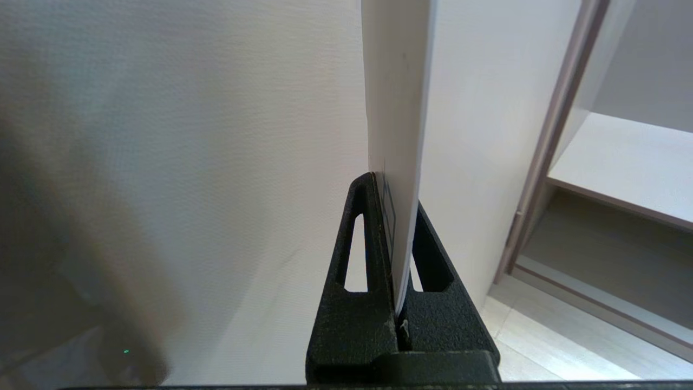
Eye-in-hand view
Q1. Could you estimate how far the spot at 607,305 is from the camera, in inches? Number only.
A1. 38.0

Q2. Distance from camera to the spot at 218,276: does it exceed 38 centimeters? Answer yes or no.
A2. No.

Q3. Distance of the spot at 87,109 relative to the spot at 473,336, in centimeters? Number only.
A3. 13.1

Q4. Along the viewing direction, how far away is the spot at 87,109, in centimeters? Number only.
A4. 11.3

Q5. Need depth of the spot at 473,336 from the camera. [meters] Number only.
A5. 0.074

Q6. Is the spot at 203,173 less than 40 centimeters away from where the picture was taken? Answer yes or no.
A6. Yes.

